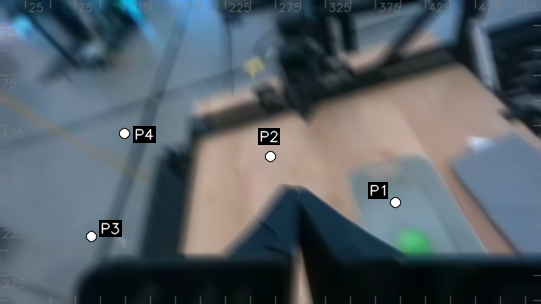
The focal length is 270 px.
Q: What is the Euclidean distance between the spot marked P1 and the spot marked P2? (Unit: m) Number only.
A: 0.30
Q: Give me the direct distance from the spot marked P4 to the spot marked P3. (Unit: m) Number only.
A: 1.02
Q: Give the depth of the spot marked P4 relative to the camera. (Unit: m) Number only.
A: 2.53
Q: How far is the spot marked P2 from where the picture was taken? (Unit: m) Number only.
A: 0.67
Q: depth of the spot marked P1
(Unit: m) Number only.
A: 0.50
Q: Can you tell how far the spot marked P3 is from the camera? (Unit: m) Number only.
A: 1.85
